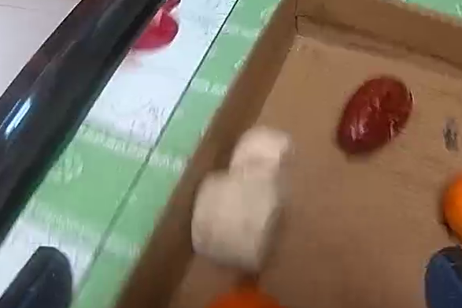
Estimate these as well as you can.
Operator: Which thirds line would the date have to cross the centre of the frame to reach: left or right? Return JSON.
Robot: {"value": "left"}
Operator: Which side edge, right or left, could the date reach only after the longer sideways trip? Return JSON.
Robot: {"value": "left"}
